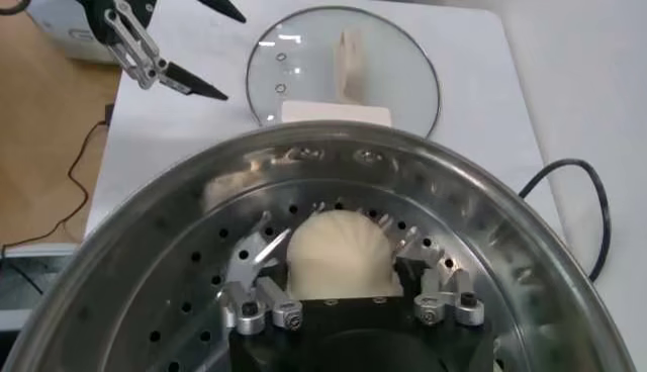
Query: Estimate depth: the steamer located at <142, 273>. Measure in cm. No need to be exact. Just the number.
Result: 21
Query: Would point <15, 142> be more than 200 cm from the camera in this shot?
Result: Nope.
Query: Can you tell if point <262, 195> is more than 40 cm away from the camera?
Result: Nope.
Query: How far is point <451, 239> from the steamer located at <142, 273>, in cm? No need to be exact. Just the number.
Result: 21
